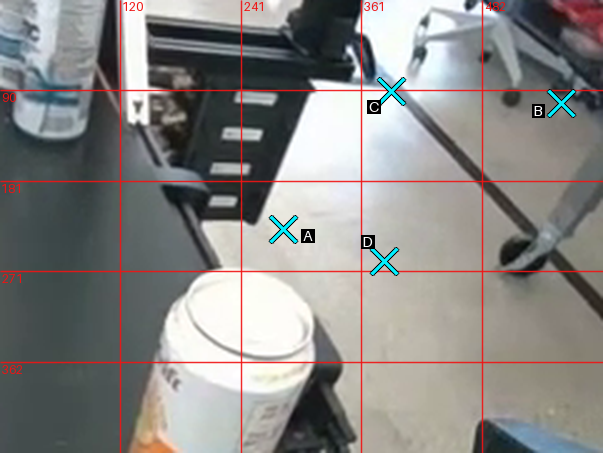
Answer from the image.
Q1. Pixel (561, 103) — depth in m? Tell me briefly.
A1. 3.65 metres.

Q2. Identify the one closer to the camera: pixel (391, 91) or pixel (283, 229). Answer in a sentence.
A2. It looks like pixel (283, 229) is nearer.

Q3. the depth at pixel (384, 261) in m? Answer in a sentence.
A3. I'd estimate 2.24 metres.

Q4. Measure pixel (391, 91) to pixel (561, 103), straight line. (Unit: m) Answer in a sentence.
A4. The distance is about 0.85 metres.

